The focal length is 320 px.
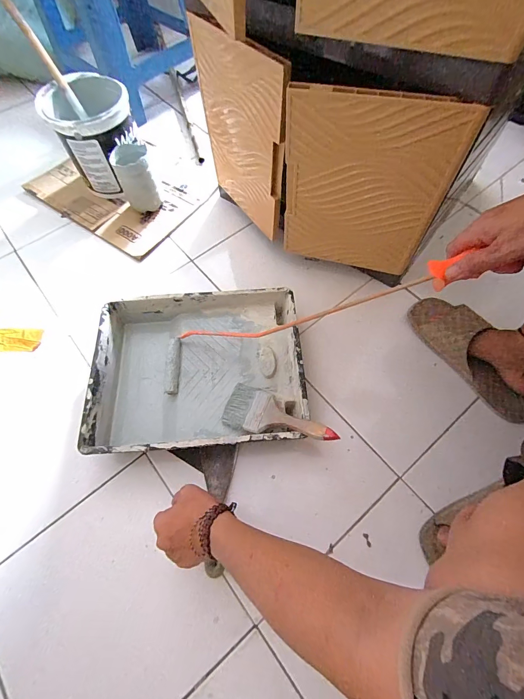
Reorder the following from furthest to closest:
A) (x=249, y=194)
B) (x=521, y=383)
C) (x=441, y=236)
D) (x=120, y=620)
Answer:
(x=441, y=236) > (x=249, y=194) > (x=521, y=383) > (x=120, y=620)

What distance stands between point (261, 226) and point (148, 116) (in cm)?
62.6

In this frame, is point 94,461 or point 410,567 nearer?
point 410,567

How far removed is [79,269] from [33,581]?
1.937 ft

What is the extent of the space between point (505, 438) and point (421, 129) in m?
0.490

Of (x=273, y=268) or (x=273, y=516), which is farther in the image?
(x=273, y=268)

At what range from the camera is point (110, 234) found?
2.502 feet

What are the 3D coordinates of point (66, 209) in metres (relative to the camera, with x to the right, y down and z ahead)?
(-0.482, -0.345, 0.801)

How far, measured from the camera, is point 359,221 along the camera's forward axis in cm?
55.6

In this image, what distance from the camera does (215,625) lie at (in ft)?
1.467

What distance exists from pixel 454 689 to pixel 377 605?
63 mm

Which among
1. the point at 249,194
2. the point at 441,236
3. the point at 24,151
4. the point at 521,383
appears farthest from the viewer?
the point at 24,151

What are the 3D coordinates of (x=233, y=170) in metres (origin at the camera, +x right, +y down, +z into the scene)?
(-0.059, -0.367, 0.666)

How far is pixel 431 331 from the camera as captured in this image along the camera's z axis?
0.599 meters

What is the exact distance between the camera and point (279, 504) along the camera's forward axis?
50.6 centimetres

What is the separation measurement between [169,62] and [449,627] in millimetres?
1335

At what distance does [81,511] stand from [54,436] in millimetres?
141

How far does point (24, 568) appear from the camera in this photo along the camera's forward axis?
48.2 centimetres

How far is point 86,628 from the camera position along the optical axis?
0.446 metres

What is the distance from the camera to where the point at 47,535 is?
0.500 m

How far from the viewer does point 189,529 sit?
1.248ft

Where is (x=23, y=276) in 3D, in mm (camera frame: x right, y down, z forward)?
(-548, -169, 745)

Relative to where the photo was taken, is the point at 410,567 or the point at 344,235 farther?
the point at 344,235
